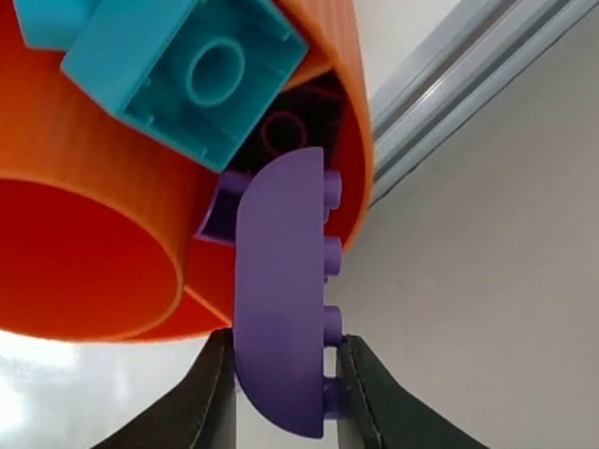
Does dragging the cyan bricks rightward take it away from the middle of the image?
No.
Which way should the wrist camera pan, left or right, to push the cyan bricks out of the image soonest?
Right.
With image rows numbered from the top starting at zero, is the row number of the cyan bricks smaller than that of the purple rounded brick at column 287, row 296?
Yes.
